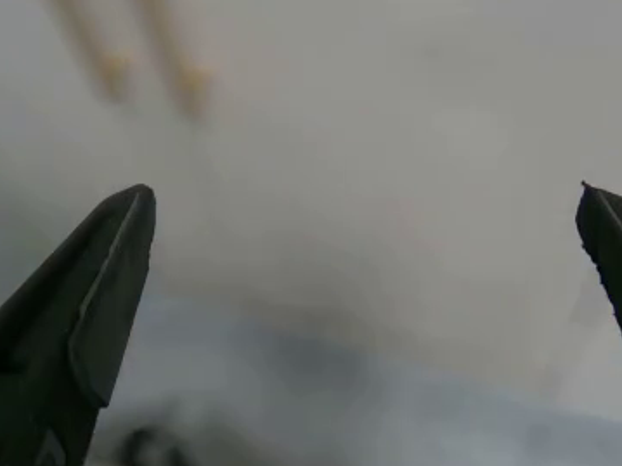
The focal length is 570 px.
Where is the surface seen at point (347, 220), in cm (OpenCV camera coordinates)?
(3.9, -1.3, 60.7)

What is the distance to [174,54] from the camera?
1.572 feet

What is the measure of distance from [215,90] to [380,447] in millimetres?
639

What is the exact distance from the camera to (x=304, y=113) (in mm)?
489

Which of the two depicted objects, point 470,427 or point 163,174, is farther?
point 470,427

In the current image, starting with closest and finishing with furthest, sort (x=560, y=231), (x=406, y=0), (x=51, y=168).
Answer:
(x=406, y=0), (x=560, y=231), (x=51, y=168)

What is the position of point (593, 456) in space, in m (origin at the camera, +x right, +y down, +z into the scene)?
(0.416, 0.329, 0.830)

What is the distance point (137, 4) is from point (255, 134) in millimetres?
149

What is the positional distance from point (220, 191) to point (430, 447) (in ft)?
1.75

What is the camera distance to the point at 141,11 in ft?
1.49

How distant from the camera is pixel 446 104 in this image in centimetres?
43.0

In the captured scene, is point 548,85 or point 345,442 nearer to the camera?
point 548,85

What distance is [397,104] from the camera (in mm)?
447

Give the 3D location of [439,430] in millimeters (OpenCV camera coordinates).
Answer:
(201, 309, 893)

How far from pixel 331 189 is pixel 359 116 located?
0.380 feet

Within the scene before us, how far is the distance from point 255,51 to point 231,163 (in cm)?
16.0

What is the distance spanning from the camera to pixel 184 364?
1029 mm

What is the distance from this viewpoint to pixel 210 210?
683 mm

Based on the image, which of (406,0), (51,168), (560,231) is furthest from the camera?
(51,168)

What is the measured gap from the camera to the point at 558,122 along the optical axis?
1.331 feet

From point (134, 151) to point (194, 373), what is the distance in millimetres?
519

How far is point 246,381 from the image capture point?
0.99 m

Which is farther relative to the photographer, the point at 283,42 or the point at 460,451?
the point at 460,451
